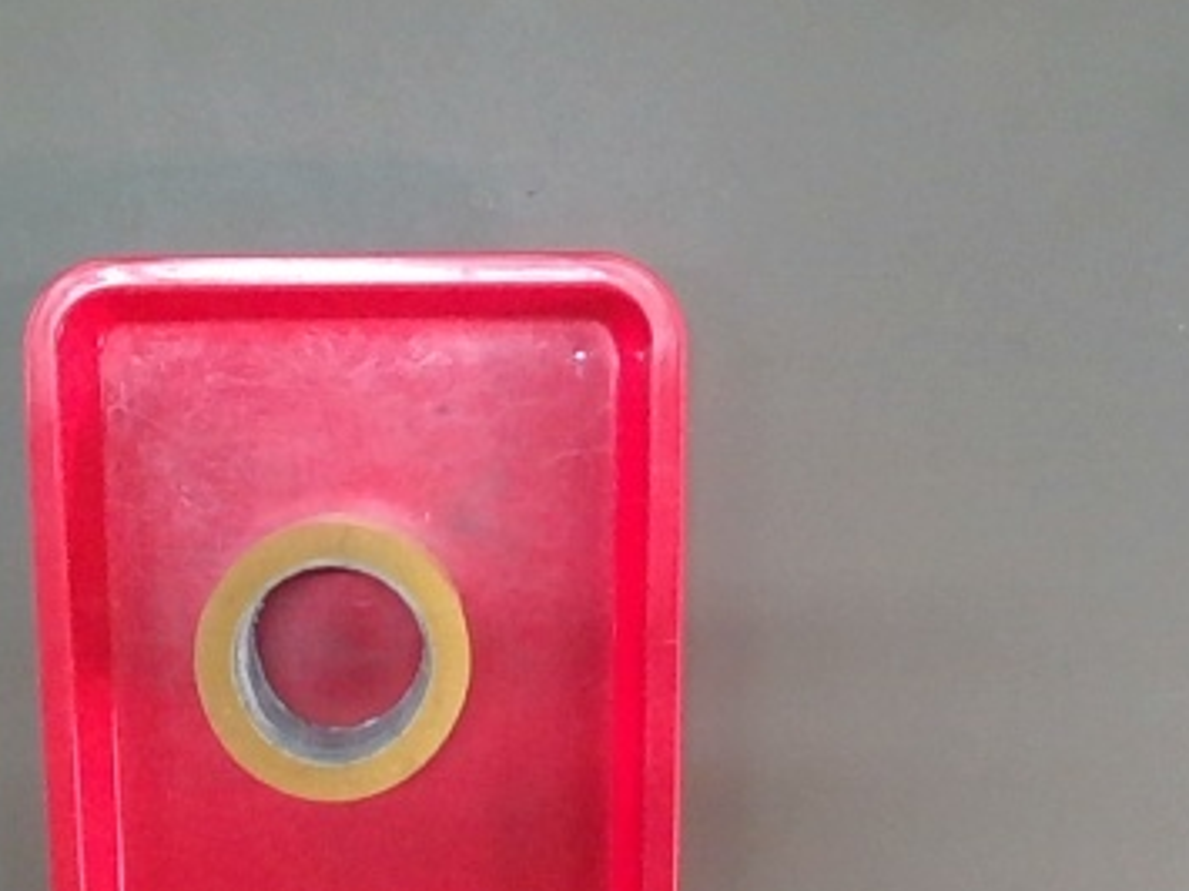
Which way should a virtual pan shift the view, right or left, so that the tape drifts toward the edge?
right

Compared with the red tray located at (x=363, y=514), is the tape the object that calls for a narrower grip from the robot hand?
yes

